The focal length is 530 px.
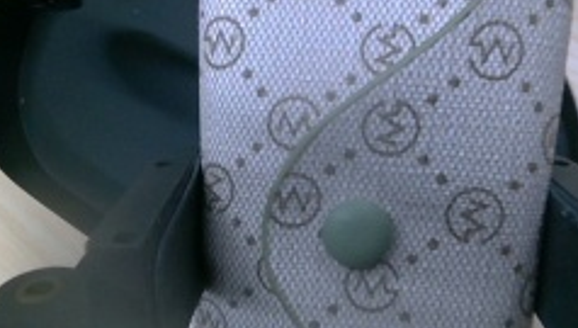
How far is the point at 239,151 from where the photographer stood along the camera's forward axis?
0.078 metres

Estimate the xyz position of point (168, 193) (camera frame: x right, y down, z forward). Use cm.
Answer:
(-1.8, 0.4, 8.0)

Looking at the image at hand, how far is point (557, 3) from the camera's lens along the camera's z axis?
6.9 centimetres

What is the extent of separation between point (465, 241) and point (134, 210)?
1.85 inches

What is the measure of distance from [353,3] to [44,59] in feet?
0.879

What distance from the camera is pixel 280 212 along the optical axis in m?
0.078

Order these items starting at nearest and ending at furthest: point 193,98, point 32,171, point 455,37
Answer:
point 455,37 < point 193,98 < point 32,171

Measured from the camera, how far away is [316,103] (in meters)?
0.075

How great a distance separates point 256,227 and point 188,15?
20.1 cm

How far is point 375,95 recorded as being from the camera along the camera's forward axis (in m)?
0.073

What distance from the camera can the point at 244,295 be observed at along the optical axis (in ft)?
0.268

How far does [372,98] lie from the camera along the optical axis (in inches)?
2.86

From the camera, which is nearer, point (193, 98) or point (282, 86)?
point (282, 86)

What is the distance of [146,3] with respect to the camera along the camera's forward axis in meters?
0.270

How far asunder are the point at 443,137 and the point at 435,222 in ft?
0.040

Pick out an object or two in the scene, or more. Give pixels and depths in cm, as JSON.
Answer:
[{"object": "grey patterned pouch", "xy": [377, 178], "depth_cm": 7.5}]

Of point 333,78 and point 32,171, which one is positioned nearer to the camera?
point 333,78

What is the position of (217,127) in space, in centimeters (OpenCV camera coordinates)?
(-1.1, -0.5, 8.0)
